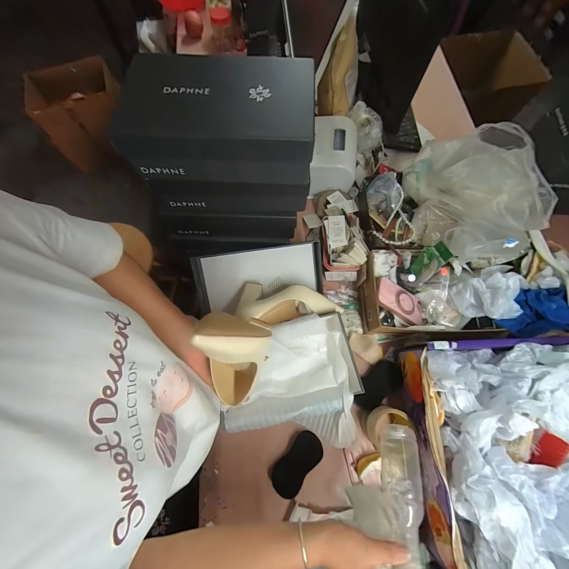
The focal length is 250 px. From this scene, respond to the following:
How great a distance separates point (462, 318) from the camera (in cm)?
58.8

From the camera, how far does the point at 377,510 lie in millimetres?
394

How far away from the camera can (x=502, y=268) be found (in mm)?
537

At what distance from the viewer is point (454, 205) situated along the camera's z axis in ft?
1.88

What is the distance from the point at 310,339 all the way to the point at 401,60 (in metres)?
0.81

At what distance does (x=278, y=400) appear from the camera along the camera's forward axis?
53.6 centimetres

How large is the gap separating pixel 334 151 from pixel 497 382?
2.048 feet

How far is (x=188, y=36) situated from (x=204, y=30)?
74mm

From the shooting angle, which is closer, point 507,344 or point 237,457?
point 507,344

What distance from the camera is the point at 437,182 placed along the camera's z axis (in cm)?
61.6

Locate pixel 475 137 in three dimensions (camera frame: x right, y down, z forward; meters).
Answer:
(0.459, -0.354, 0.604)

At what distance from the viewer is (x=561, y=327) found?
502 mm

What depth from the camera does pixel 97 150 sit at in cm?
137.6

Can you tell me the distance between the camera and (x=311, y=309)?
1.887ft

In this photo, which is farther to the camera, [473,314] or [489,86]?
[489,86]

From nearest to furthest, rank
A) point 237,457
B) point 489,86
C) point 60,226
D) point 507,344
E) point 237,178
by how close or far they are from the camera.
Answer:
point 60,226 < point 237,178 < point 507,344 < point 237,457 < point 489,86

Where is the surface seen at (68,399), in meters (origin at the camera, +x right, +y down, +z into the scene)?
(-0.169, 0.090, 0.196)

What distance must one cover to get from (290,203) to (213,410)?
0.40 meters

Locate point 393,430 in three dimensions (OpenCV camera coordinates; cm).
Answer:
(19.2, 25.6, 44.1)

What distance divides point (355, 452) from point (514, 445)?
0.981ft

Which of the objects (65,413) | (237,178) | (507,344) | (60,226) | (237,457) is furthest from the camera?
(237,457)

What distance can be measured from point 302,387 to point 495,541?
0.36 metres

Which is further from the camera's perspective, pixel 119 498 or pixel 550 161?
pixel 550 161
